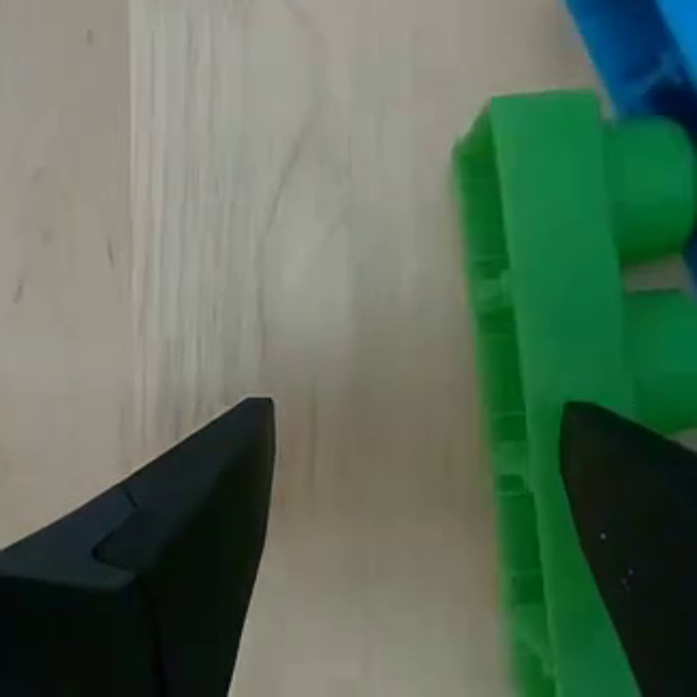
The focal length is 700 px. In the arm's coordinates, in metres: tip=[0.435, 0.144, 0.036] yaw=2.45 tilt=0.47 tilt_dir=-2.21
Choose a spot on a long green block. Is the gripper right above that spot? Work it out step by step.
Long green block: at (539, 398)
Going straight down, the gripper lands at: (415, 432)
Gap right in the image ≈ 0.018 m
Gap up in the image ≈ 0.006 m
Image right, in the arm's axes = (cos(yaw), sin(yaw)) = (cos(2.45), sin(2.45)) = (-0.770, 0.638)
Image up, in the arm's axes = (-sin(yaw), cos(yaw)) = (-0.638, -0.770)
Move = gap right * image right + gap up * image up = 0.018 * (-0.770, 0.638) + 0.006 * (-0.638, -0.770) = (-0.018, 0.007) m
Target = tip + move = (0.435, 0.144) + (-0.018, 0.007) = (0.417, 0.151) m
Length of the move = sqrt((-0.018)^2 + 0.007^2) = 0.019 m
Lined up (within 0.02 m)? 0.019 < 0.02, so yes
